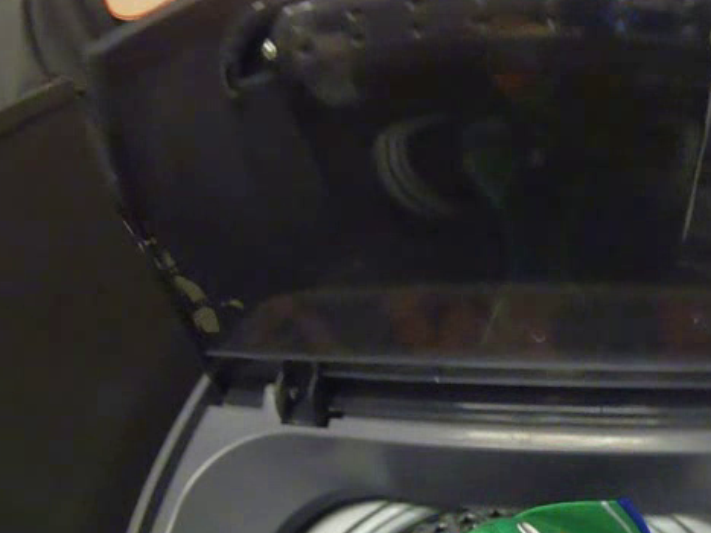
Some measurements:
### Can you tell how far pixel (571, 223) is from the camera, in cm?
18.6 centimetres or so.

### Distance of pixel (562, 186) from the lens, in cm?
Estimated at 17.9 centimetres.

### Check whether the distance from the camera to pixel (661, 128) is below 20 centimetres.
Yes.

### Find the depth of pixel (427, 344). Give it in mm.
Somewhere near 250 millimetres.

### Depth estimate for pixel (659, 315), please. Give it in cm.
About 19.2 centimetres.

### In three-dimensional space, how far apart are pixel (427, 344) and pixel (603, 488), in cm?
About 13.4 centimetres.

